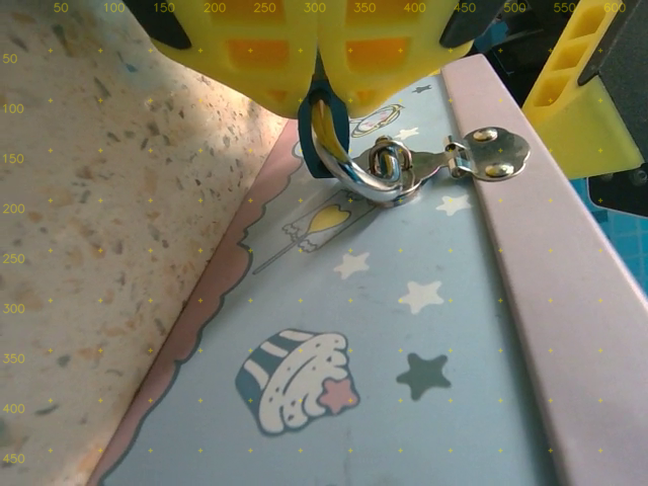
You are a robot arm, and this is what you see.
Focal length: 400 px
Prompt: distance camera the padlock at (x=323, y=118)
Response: Maybe 8.4 cm.

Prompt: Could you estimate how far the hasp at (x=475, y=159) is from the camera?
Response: I'd estimate 8.3 cm.

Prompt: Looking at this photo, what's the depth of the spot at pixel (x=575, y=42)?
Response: Estimated at 12.5 cm.

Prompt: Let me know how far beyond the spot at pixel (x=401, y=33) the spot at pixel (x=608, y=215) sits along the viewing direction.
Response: Something like 56.5 cm.

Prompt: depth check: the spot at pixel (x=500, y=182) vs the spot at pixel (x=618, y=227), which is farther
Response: I think the spot at pixel (x=618, y=227).

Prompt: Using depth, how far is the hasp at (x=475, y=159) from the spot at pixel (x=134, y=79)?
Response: The distance is about 7.0 cm.

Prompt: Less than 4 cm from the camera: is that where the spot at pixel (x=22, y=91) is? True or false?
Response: False.

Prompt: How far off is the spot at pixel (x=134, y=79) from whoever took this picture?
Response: Its depth is about 7.6 cm.

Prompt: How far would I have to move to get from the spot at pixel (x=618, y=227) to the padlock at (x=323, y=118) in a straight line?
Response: Close to 71.6 cm.

